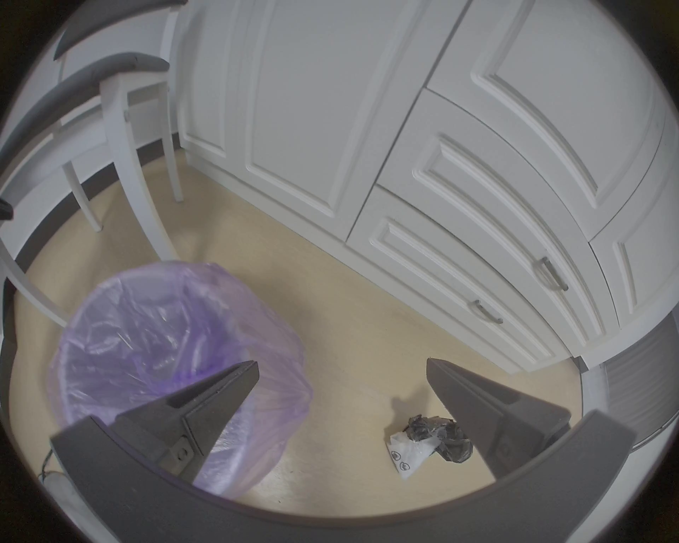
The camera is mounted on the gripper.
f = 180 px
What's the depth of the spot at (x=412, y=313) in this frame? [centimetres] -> 51.6 cm
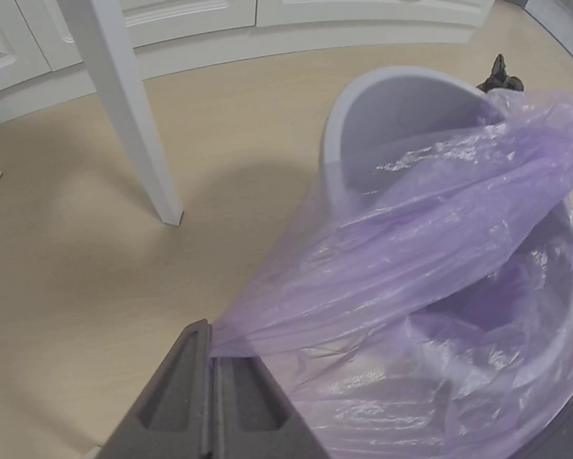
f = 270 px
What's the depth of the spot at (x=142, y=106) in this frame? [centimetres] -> 16.6 cm
